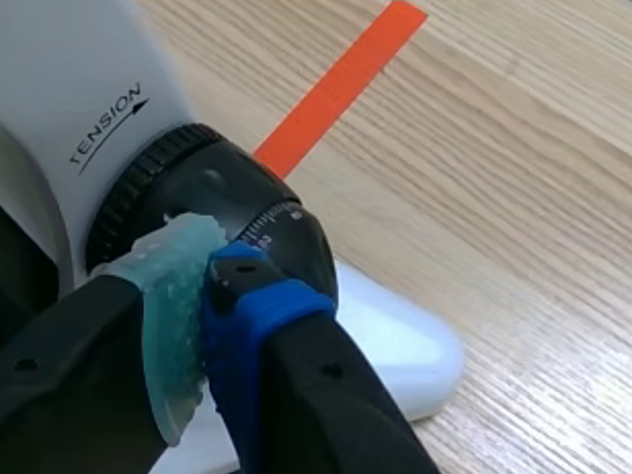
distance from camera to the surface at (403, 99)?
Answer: ~0.404 m
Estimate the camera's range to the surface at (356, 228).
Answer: ~0.376 m
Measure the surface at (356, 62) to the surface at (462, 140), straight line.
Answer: ~0.069 m
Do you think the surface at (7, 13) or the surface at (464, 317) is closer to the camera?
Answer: the surface at (7, 13)
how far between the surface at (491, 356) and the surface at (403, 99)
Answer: ~0.135 m
